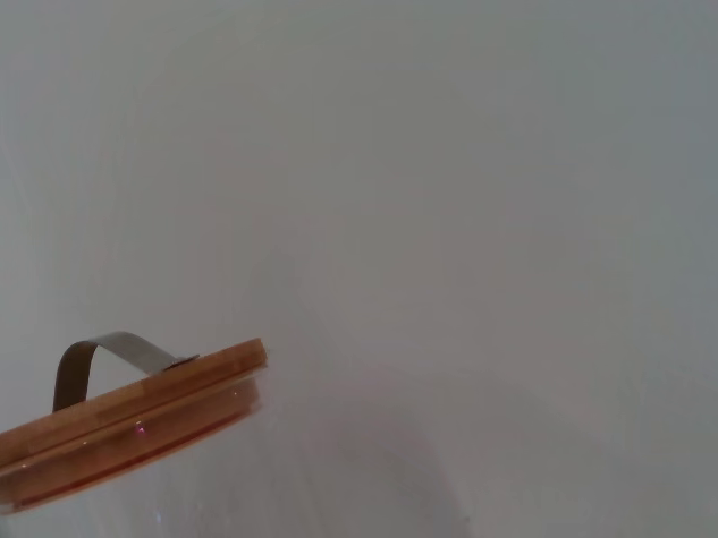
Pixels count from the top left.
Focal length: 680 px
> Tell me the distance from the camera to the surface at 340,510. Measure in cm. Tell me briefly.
It's about 45.6 cm away.
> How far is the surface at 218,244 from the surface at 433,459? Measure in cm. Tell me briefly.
Roughly 20.4 cm.
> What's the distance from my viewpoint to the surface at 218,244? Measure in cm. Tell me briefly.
The surface at 218,244 sits about 47.7 cm away.
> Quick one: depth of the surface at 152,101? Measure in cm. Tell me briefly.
Around 49.0 cm.
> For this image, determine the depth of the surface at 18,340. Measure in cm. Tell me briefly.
About 54.4 cm from the camera.
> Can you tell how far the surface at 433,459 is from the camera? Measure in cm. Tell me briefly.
It's roughly 43.4 cm from the lens.
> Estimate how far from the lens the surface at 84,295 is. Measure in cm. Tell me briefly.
Around 51.5 cm.
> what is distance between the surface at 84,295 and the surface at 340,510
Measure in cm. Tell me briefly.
About 24.5 cm.
